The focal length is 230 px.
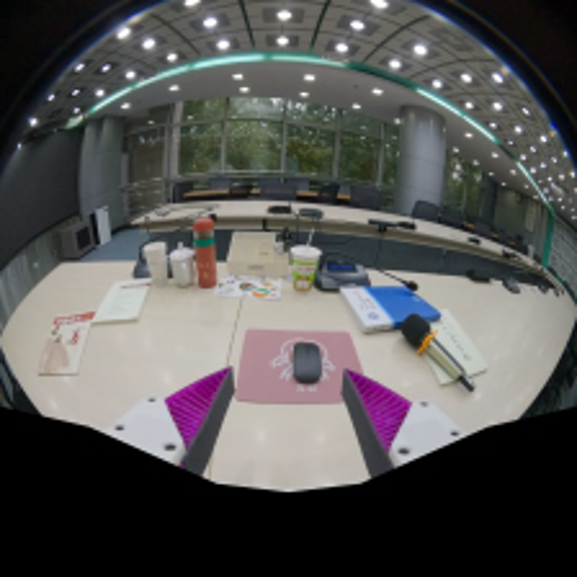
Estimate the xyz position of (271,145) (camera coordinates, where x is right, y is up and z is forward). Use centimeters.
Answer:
(-39.8, 330.8, 449.0)

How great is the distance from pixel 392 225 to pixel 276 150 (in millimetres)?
4000

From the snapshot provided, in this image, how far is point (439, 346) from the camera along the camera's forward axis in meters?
0.45

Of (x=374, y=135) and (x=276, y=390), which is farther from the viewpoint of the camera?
(x=374, y=135)

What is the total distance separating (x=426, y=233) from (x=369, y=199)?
172.3 cm

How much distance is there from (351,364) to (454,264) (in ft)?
12.44

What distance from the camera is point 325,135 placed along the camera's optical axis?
449.3 cm

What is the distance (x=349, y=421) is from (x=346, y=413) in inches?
0.71

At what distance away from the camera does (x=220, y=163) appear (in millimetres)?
4522

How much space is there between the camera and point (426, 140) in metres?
2.83

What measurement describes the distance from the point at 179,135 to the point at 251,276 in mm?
5387

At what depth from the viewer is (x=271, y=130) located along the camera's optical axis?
428.8cm

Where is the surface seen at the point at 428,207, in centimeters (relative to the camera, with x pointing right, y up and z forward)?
(233.0, 133.7, 304.5)

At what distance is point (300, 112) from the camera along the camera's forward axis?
4107mm

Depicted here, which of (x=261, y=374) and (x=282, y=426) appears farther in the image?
(x=261, y=374)

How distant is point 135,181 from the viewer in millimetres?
4140

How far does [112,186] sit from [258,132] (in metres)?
3.67

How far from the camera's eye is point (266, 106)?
3.94m

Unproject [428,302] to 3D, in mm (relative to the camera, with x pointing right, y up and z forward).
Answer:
(517, -55, 717)

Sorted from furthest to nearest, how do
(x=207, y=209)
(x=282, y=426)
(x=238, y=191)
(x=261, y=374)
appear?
(x=238, y=191) → (x=207, y=209) → (x=261, y=374) → (x=282, y=426)

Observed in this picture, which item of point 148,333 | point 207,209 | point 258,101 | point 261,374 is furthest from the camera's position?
point 258,101

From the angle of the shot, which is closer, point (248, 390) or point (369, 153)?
point (248, 390)

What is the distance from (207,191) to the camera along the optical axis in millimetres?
3736
